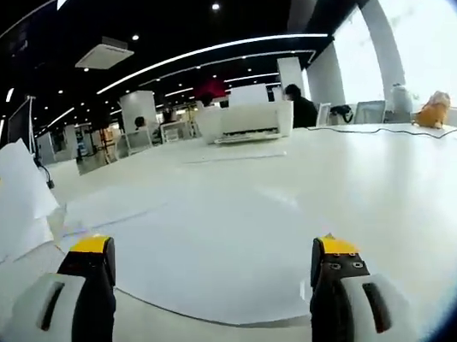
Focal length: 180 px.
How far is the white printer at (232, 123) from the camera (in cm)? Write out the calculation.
Physical size ≈ 40.3 cm
Endpoints: (197, 127), (292, 118)
Size in pixels = √((292 − 197)² + (127 − 118)²) = 95 px
Distance = focal length × physical size ÷ size in pixels = 180 × 40.3 ÷ 95 = 76.4 cm
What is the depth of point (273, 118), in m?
0.70
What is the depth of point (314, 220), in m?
0.16
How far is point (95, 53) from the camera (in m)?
2.26
